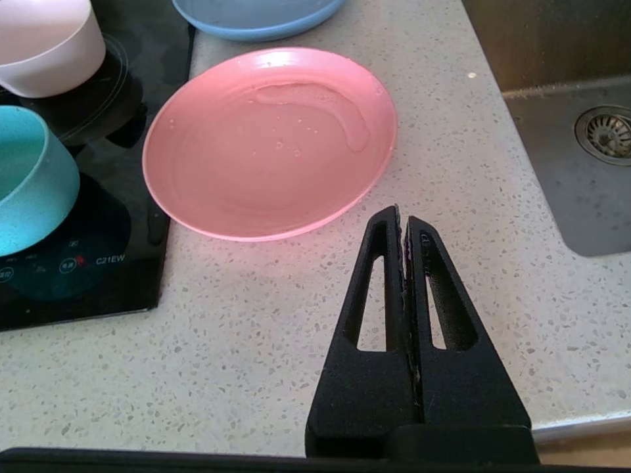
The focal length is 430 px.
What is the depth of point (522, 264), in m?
0.288
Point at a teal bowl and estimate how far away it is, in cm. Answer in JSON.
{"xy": [6, 169], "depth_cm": 36.4}
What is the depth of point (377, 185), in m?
0.331
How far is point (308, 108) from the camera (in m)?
0.384
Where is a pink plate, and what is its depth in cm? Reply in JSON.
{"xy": [272, 138], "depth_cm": 37.2}
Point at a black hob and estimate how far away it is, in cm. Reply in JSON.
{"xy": [88, 273], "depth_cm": 31.4}
